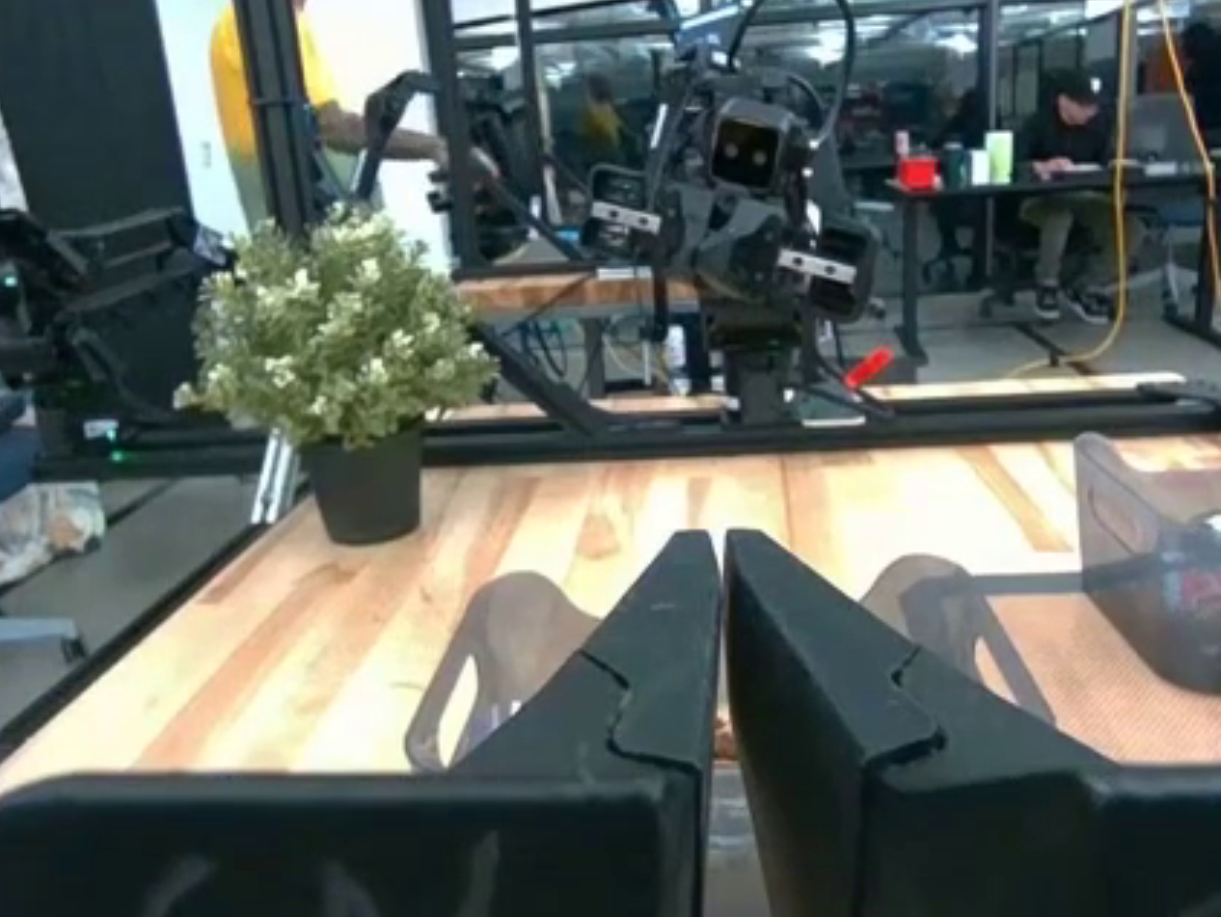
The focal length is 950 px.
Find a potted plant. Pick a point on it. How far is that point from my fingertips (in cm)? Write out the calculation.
Where the fingertips would meet: pixel (734, 576), depth ~ 10.9 cm
Potted plant: pixel (339, 351), depth ~ 55.7 cm
Forward = object depth - fingertip depth = 55.7 - 10.9 = 44.8 cm
Right of the fingertips ~ -19.0 cm
Down from the fingertips ~ -5.7 cm
Distance = sqrt(forward**2 + right**2 + down**2) = sqrt(44.8**2 + (-19.0)**2 + (-5.7)**2) = 49.0 cm
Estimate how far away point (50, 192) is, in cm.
296.0
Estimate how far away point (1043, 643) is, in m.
0.46
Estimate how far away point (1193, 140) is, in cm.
434.9
